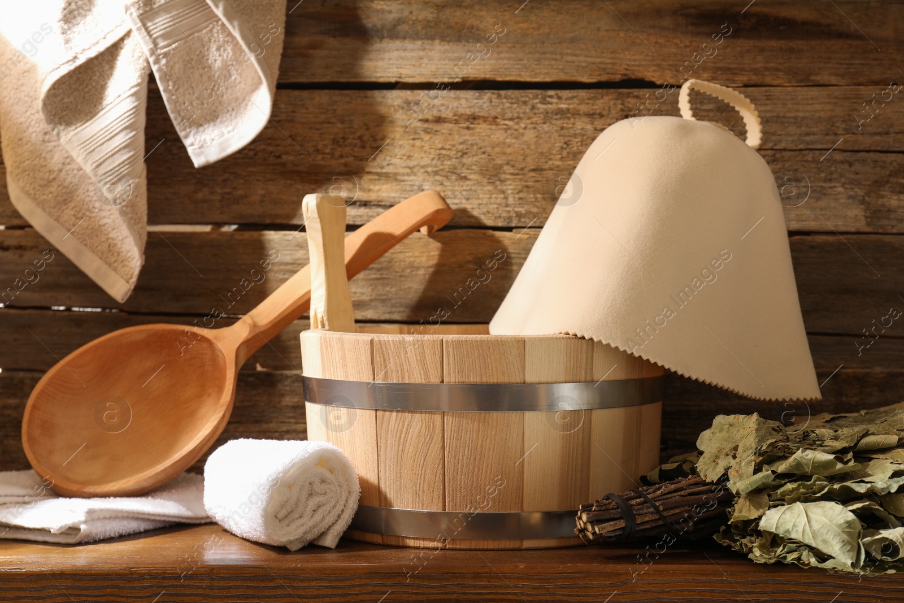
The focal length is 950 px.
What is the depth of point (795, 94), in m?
0.898
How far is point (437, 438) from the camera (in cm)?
67.7
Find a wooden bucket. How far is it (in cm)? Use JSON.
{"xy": [480, 430], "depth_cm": 67.3}
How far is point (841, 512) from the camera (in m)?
0.623
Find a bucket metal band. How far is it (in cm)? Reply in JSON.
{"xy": [483, 395], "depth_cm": 67.1}
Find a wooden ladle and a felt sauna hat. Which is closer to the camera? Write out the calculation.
Wooden ladle: pixel (174, 382), depth: about 86.0 cm
Felt sauna hat: pixel (672, 256), depth: about 70.7 cm
Compare the depths: 70.7 < 86.0
Closer: felt sauna hat
